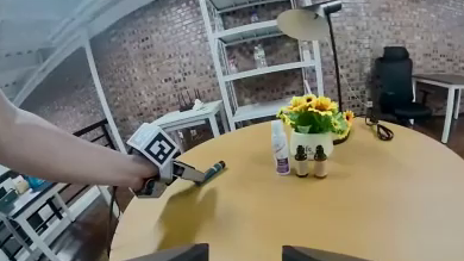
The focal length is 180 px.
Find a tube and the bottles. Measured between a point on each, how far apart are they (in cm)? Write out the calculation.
Tube: at (213, 169), depth ≈ 53.9 cm
Bottles: at (281, 148), depth ≈ 43.2 cm
Offset across the image ≈ 19.6 cm
Depth offset = 53.9 - 43.2 = 10.7 cm
Straight-line distance = √(offset across the image² + depth offset²) = √(19.6² + 10.7²) = 22.3 cm
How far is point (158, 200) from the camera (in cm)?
47.7
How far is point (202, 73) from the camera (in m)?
2.306
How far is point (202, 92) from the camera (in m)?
2.424
